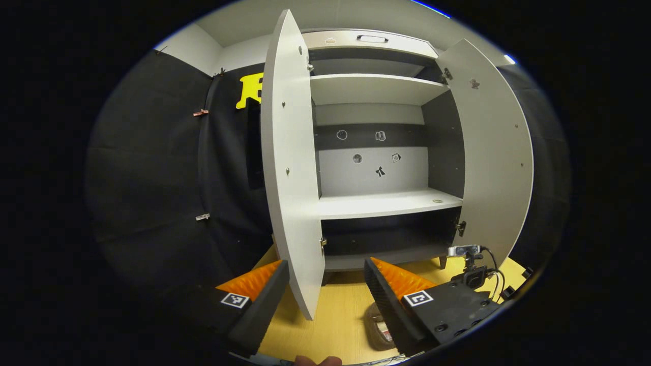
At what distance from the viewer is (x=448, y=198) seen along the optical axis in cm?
42.7

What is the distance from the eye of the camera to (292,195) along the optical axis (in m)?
0.205

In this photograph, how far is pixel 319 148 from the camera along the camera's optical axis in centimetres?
66.8

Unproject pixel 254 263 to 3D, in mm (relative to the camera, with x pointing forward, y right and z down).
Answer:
(886, -468, 584)

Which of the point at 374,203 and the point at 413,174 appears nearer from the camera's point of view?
the point at 374,203

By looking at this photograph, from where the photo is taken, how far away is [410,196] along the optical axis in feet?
1.705

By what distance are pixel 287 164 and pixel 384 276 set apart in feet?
0.557

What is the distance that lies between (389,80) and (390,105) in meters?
0.252

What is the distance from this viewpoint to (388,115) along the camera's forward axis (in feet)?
2.050

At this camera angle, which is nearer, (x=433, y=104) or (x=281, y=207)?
(x=281, y=207)

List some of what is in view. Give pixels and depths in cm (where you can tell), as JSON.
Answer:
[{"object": "slipper", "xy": [379, 325]}, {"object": "dark bottom shelf", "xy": [381, 254], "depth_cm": 46.4}]

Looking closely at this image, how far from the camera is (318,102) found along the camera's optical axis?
59.3 centimetres

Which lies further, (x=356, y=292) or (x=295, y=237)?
(x=356, y=292)

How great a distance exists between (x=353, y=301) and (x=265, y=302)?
1.490ft

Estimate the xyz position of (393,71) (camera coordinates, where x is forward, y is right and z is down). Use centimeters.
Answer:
(50.8, 31.0, -58.0)

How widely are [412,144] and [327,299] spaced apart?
76.9 cm

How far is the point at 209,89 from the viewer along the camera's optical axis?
2.257ft

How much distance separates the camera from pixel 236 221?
0.847 m
